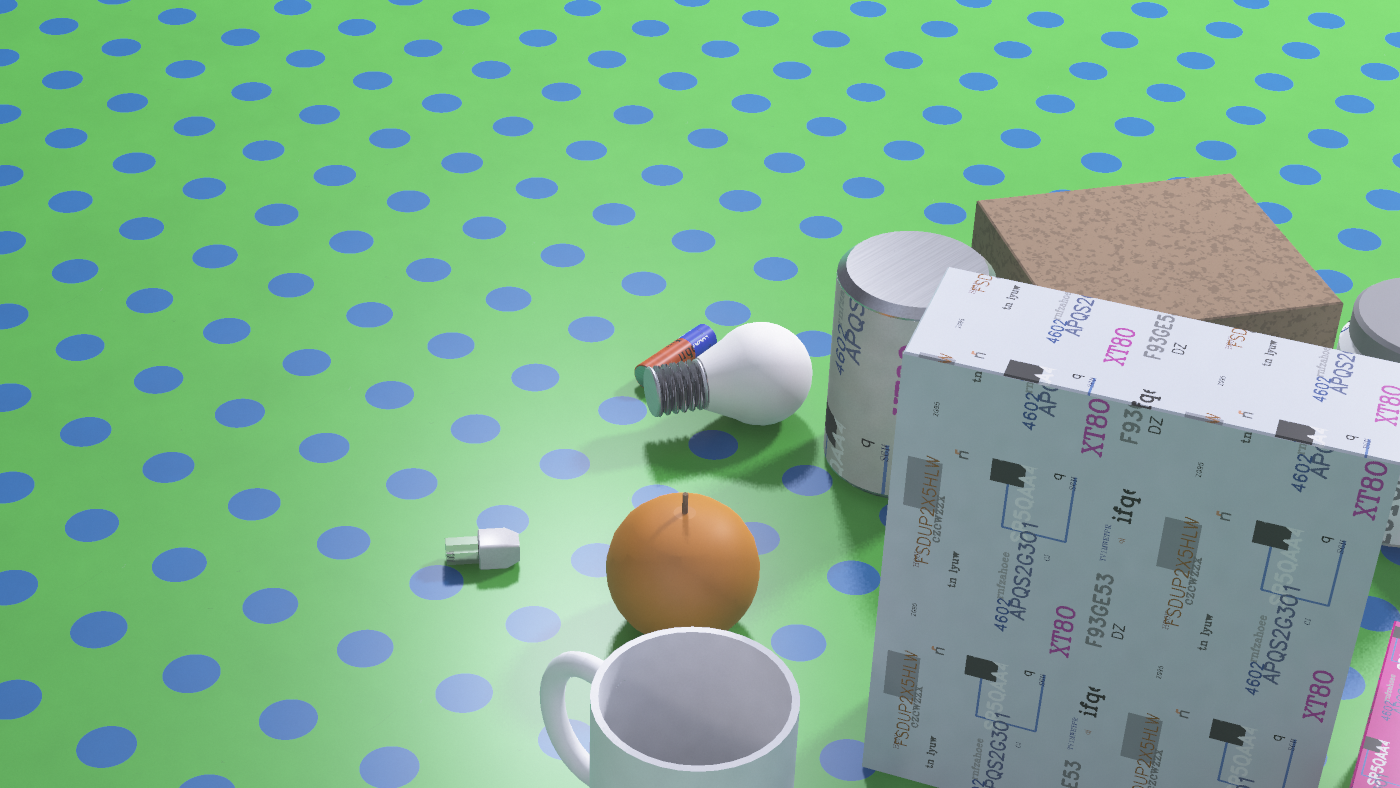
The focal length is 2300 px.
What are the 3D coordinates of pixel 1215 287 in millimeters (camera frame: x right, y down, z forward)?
(254, -53, 1133)

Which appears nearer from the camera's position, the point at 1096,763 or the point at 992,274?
the point at 1096,763

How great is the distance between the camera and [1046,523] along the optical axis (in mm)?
849

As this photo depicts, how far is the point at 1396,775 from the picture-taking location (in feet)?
2.788

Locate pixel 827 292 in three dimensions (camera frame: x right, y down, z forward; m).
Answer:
(0.069, -0.055, 1.244)

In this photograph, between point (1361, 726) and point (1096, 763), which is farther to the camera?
point (1361, 726)

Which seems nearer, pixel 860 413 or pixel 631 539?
pixel 631 539

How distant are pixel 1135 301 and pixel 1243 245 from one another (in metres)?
0.084

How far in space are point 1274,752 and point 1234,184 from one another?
429mm

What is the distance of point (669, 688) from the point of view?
2.921 feet

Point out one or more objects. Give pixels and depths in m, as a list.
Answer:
- plug [484, 549]: 1.039 m
- mug [679, 713]: 0.899 m

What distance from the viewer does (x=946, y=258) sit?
106.9 cm

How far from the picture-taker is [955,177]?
1350mm

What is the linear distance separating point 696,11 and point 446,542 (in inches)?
22.99

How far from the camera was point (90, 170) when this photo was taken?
52.21 inches

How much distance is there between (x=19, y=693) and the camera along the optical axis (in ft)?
3.188

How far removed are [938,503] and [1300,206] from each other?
0.560 m

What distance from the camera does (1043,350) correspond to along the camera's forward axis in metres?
0.833
